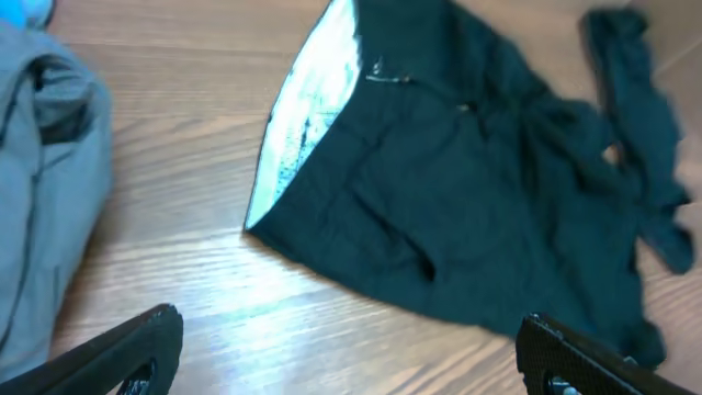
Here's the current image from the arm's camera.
- Sideways distance, fingertips to the black cloth at (456, 206)? A rough figure will do.
- Roughly 0.11 meters right for the black cloth at (456, 206).
- Sideways distance, fingertips to the grey garment at (55, 98)? A rough figure will do.
- Roughly 0.17 meters left for the grey garment at (55, 98).
- Using the camera on my hand, how far up or down is the grey garment at (55, 98) from where I point? A rough figure will do.
- 0.04 meters up.
- How far forward must the end effector still travel before its fingertips draw level with the grey garment at (55, 98)? A rough figure will do.
- Something like 0.13 meters.
- What's the forward offset of the black cloth at (456, 206) from the fingertips along the tool axis? A rough figure will do.
- 0.28 meters along the approach axis.
